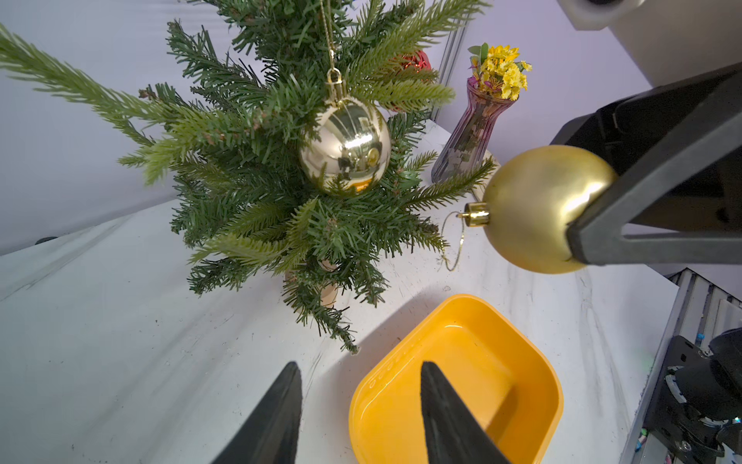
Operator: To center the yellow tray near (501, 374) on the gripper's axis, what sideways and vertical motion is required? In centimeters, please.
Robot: 19.1 cm right and 25.1 cm down.
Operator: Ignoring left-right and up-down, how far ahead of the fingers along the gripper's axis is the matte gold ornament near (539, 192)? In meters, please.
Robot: 0.045 m.
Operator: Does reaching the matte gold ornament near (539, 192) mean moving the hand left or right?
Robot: Right.
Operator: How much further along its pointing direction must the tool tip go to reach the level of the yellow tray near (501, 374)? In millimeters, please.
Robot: 178 mm.
